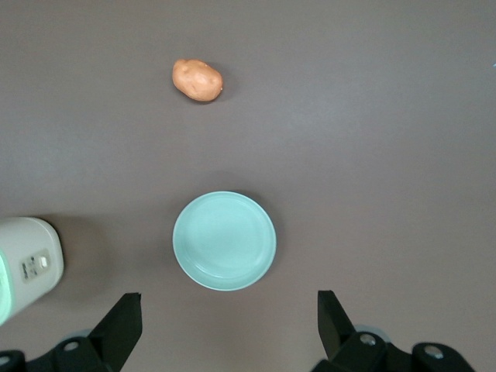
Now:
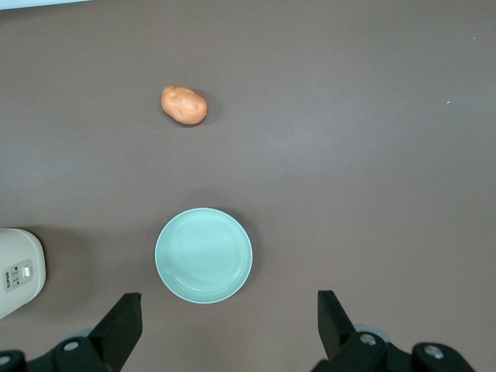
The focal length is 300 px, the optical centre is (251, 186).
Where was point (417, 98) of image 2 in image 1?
[459, 62]
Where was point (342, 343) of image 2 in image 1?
on the gripper
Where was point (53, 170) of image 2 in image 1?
[63, 156]
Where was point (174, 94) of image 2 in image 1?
[186, 67]
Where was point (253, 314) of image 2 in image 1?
[277, 300]
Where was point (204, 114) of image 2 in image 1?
[220, 89]
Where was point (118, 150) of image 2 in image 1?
[129, 132]
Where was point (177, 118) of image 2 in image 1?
[190, 95]
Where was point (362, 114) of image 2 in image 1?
[395, 83]
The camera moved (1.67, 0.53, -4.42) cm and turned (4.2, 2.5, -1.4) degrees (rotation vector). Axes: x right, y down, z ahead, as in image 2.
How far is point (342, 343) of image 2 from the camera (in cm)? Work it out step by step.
In image 1: it moves with the camera, so can't triangulate
Estimated depth ≈ 10.2 cm
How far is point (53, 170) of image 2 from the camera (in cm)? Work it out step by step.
In image 1: (63, 156)
Lens distortion: small
Without the rotation = (63, 156) rotated by (-4.2, -2.5, 1.4) degrees = (46, 173)
Shift in x = 46 − 53 = -7 px, too small to triangulate
Estimated depth ≈ 62.4 cm
